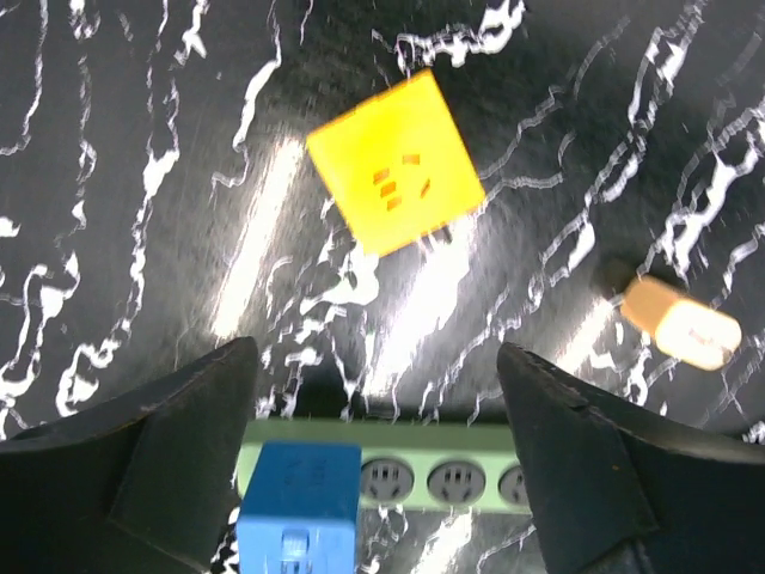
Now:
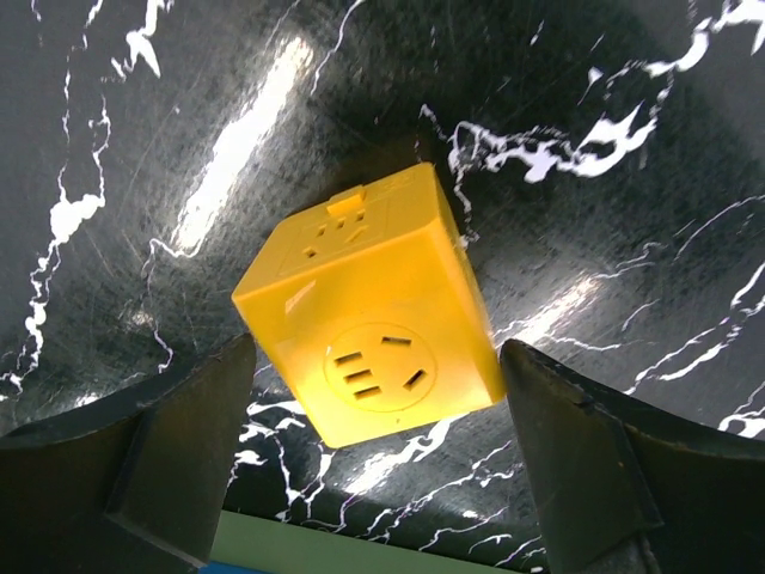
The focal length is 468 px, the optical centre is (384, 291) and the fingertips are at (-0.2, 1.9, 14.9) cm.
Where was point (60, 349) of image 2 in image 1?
[157, 288]
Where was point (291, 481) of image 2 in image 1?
[346, 373]
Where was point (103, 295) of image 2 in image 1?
[184, 231]
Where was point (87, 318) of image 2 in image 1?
[174, 254]
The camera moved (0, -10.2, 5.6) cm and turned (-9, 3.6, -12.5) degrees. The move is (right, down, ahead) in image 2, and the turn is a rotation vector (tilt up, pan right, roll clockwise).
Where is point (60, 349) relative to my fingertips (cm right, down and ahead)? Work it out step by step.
In image 1: (157, 288)
Lens distortion: small
With the camera's turn undone = (157, 288) rotated by (9, -3.6, 12.5) degrees = (129, 157)
Shift in y = 157 - 349 = -192 px
Pixels from centre = 157 - 291 = -134 px
Depth = (focal length * move down - pixels from centre * move ahead) / shift = (468 * (-10.2) - (-134) * 5.6) / (-192) = (-4773.6 - (-750.4)) / (-192) = -4023.2 / (-192) = 21.0 cm
Right of the camera ~ -14.8 cm
Down from the camera ~ 2.6 cm
Offset = (right, down, depth) - fingertips = (-14.8, 2.6, 21.0) - (-0.2, 1.9, 14.9) = (-14.6, 0.7, 6.1) cm
If I closed now, would that point be between the fingertips? no
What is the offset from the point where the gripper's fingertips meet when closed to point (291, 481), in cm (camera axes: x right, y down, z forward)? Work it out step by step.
In image 1: (346, 373)
Lens distortion: small
With the camera's turn undone = (346, 373) rotated by (9, -3.6, 12.5) degrees = (308, 286)
Shift in y = 286 - 481 = -195 px
Pixels from centre = 286 - 291 = -5 px
Depth = (focal length * move down - pixels from centre * move ahead) / shift = (468 * (-10.2) - (-5) * 5.6) / (-195) = (-4773.6 - (-28)) / (-195) = -4745.6 / (-195) = 24.3 cm
Right of the camera = (x - centre x) * depth / focal length = (291 - 384) * 24.3 / 468 = -4.8 cm
Down from the camera = (y - centre y) * depth / focal length = (481 - 291) * 24.3 / 468 = 9.9 cm
Offset = (right, down, depth) - fingertips = (-4.8, 9.9, 24.3) - (-0.2, 1.9, 14.9) = (-4.6, 8.0, 9.4) cm
If I closed now, would that point be between the fingertips? no
